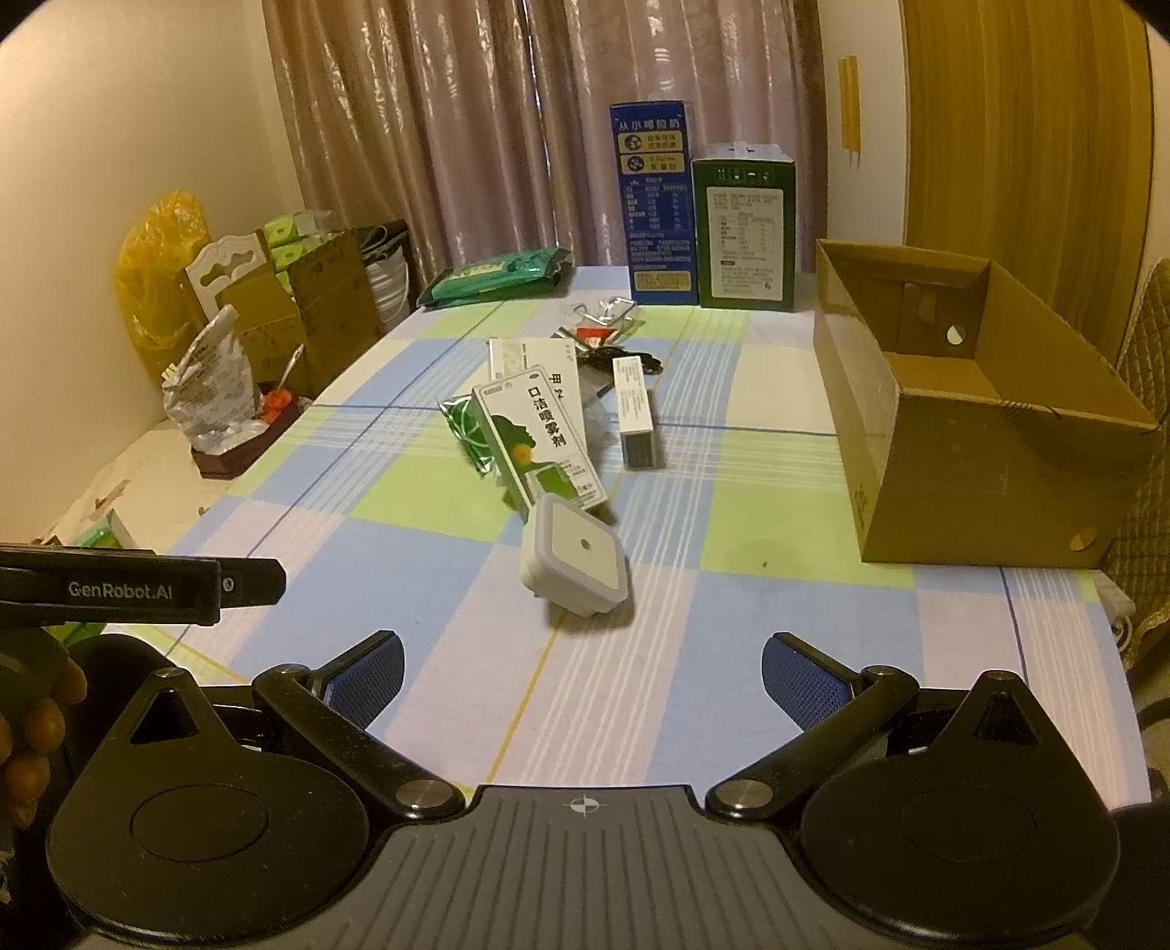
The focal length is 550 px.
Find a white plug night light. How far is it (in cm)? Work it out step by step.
Position in the image: (575, 560)
Edges: (522, 535), (629, 582)
Size in pixels = sqrt((629 - 522)^2 + (582 - 535)^2) = 117 px
Real size: about 7.2 cm
Distance = focal length * real size / size in pixels = 550 * 7.2 / 117 = 33.8 cm
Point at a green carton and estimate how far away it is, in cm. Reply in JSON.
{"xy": [746, 227], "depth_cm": 58.9}
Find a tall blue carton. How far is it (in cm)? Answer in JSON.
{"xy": [655, 205], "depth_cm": 61.0}
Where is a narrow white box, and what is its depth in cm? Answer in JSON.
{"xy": [635, 413], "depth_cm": 43.9}
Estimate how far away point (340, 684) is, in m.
0.090
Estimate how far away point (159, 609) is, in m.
0.135
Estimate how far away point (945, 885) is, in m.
0.036
